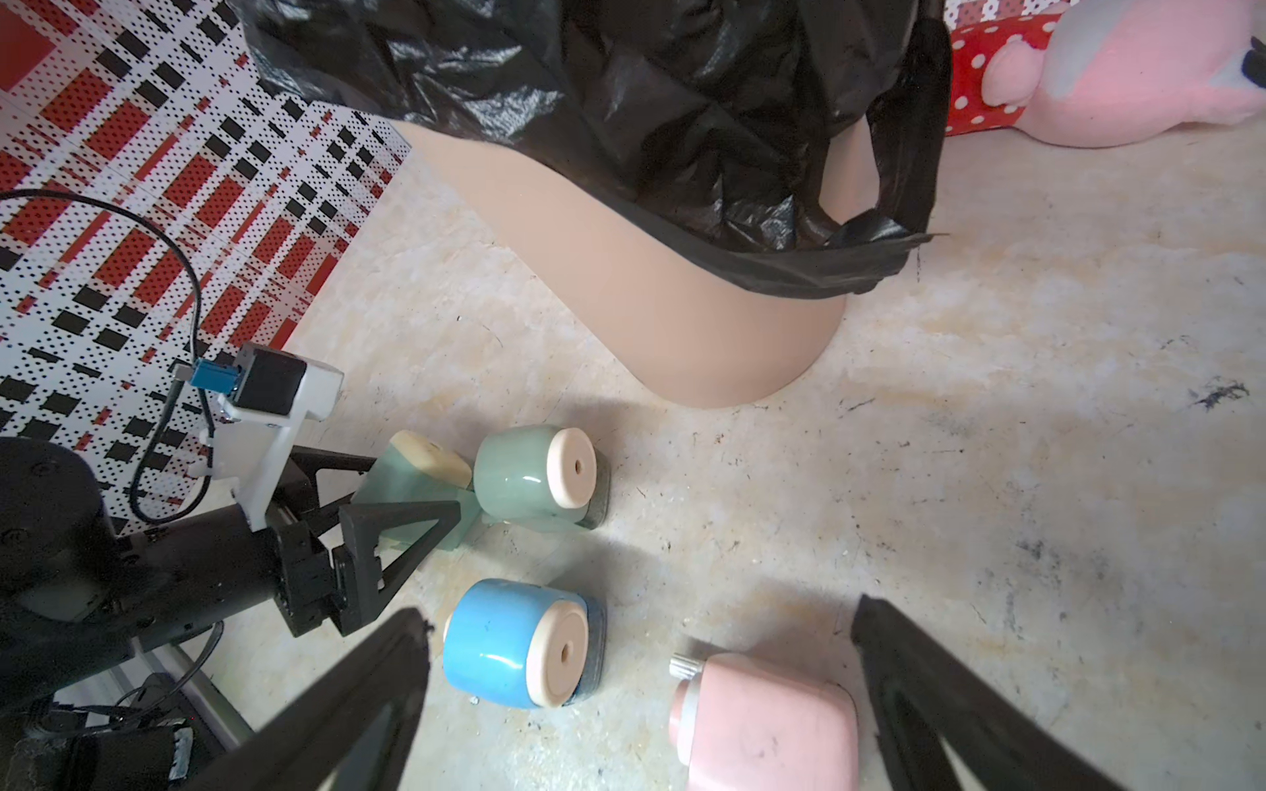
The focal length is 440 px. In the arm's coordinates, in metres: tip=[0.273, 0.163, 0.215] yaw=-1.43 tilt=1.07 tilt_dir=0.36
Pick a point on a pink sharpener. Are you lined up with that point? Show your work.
Pink sharpener: pixel (762, 729)
Spot straight below the gripper: (747, 666)
Gap right in the picture: about 0.004 m
Gap up in the picture: about -0.022 m
Picture right, in the arm's axes = (cos(yaw), sin(yaw)) = (cos(-1.43), sin(-1.43)) = (0.140, -0.990)
Picture up, in the arm's axes = (-sin(yaw), cos(yaw)) = (0.990, 0.140)
Move = gap right * picture right + gap up * picture up = 0.004 * (0.140, -0.990) + (-0.022) * (0.990, 0.140) = (-0.021, -0.007) m
Goal = tip + move = (0.273, 0.163) + (-0.021, -0.007) = (0.252, 0.156) m
Length of the move = sqrt((-0.021)^2 + (-0.007)^2) = 0.022 m
Lined up (within 0.02 m)? 0.022 >= 0.02, so no
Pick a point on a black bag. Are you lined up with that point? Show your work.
Black bag: pixel (683, 105)
Spot straight below the gripper: (747, 666)
Gap right in the picture: about 0.026 m, after correcting for the viewing angle (in raw pixels, the point is left of the landing spot)
Gap up in the picture: about 0.125 m
Picture right, in the arm's axes = (cos(yaw), sin(yaw)) = (cos(-1.43), sin(-1.43)) = (0.140, -0.990)
Picture up, in the arm's axes = (-sin(yaw), cos(yaw)) = (0.990, 0.140)
Move = gap right * picture right + gap up * picture up = 0.026 * (0.140, -0.990) + 0.125 * (0.990, 0.140) = (0.127, -0.008) m
Goal = tip + move = (0.273, 0.163) + (0.127, -0.008) = (0.400, 0.155) m
Length of the move = sqrt(0.127^2 + (-0.008)^2) = 0.127 m
Lined up (within 0.02 m)? 0.127 >= 0.02, so no
